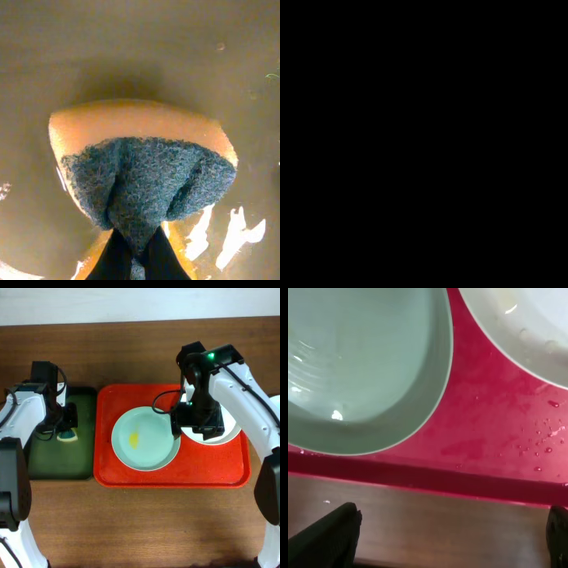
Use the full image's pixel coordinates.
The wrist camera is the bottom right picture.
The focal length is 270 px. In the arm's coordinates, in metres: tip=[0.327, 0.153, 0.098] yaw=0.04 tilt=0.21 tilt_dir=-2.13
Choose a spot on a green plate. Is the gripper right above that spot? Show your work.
Green plate: at (331, 355)
Where the gripper would land: (470, 384)
Error right in the picture: about -0.096 m
Error up in the picture: about 0.016 m
Picture right, in the arm's axes = (cos(yaw), sin(yaw)) = (cos(0.04), sin(0.04)) = (0.999, 0.040)
Picture up, in the arm's axes = (-sin(yaw), cos(yaw)) = (-0.040, 0.999)
Move = error right * picture right + error up * picture up = -0.096 * (0.999, 0.040) + 0.016 * (-0.040, 0.999) = (-0.097, 0.012) m
Target = tip + move = (0.327, 0.153) + (-0.097, 0.012) = (0.230, 0.165) m
Length of the move = sqrt((-0.097)^2 + 0.012^2) = 0.098 m
Lined up (within 0.02 m)? 0.098 >= 0.02, so no
